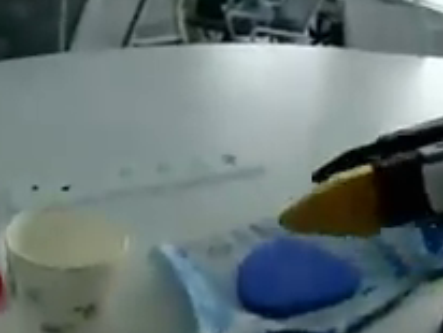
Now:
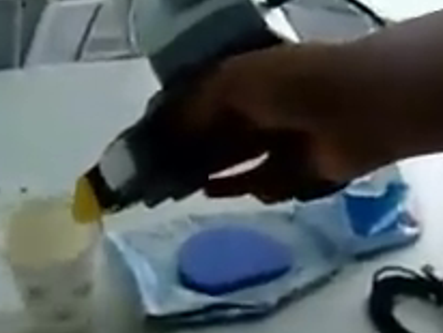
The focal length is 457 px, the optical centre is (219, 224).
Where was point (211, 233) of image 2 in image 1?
[273, 247]
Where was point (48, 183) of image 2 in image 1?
[92, 181]
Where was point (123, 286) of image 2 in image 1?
[176, 309]
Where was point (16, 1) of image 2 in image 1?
out of view
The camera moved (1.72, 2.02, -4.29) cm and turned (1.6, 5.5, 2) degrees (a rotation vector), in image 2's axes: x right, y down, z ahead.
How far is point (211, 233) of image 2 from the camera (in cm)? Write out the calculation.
Same point in image 1: (273, 247)
Lens distortion: small
With the camera's turn undone = (273, 247) rotated by (-1.6, -5.5, -2) degrees = (230, 258)
Disparity in y = 258 - 233 = 25 px
Pixels from centre = 258 - 224 = 34 px
Depth = (focal length * move down - pixels from centre * move ahead) / disparity = (457 * 2.02 - 34 * (-4.29)) / 25 = (923.14 - (-145.86)) / 25 = 1069 / 25 = 42.8 cm
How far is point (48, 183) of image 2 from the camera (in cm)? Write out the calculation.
Same point in image 1: (92, 181)
Lens distortion: too large to triangulate
Estimated depth: about 50.9 cm
